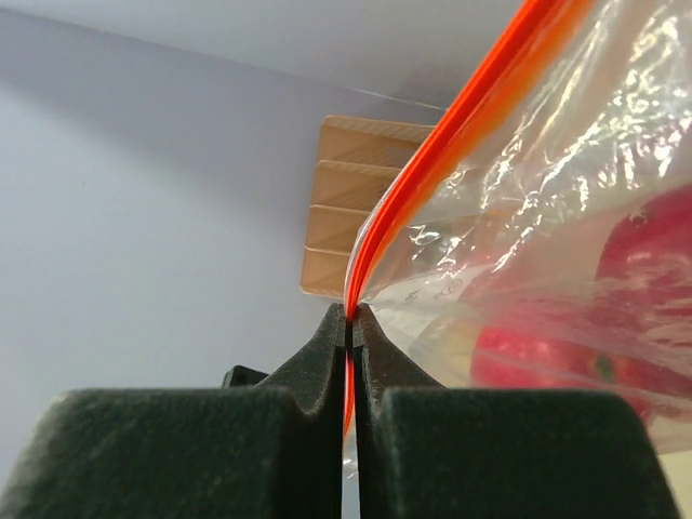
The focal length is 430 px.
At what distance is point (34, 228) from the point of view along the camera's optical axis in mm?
774

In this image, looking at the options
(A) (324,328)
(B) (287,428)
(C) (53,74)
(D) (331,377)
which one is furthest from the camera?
(C) (53,74)

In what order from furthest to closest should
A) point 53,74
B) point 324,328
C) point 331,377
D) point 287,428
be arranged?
point 53,74, point 324,328, point 331,377, point 287,428

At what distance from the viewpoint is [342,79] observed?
0.864 meters

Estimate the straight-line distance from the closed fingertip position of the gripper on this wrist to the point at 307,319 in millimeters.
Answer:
750

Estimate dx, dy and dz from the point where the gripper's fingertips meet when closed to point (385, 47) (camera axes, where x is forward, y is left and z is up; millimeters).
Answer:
(572, -56, 389)

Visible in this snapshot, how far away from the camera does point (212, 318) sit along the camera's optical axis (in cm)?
84.4

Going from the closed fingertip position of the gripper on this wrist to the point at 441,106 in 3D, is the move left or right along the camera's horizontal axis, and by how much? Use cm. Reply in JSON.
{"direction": "right", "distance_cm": 19.8}

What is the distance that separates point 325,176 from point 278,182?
0.104 meters

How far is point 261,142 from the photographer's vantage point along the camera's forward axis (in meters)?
0.860

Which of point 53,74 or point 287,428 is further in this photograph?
point 53,74

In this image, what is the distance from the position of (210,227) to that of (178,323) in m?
0.199

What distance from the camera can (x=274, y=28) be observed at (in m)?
0.710

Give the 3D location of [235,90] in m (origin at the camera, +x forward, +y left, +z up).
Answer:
(0.847, 0.237, 0.351)

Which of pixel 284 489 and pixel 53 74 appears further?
pixel 53 74

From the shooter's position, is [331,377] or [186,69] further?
[186,69]

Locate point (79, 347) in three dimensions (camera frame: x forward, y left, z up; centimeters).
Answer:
(79.2, 51.6, -15.5)

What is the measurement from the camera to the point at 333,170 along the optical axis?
2.748 feet

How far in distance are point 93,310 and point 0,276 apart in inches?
6.64

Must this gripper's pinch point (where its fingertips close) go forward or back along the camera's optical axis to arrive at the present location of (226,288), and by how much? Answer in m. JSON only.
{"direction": "forward", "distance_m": 0.700}

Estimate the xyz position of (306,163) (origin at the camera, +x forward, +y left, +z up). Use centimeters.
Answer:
(88.2, 9.7, 21.1)

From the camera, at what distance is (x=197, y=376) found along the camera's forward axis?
83.9 cm

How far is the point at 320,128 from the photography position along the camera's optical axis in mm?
824

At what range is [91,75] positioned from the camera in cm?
79.3

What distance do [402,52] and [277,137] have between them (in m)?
0.297

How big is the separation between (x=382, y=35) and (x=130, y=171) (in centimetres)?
52.7

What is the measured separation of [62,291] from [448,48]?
818 mm
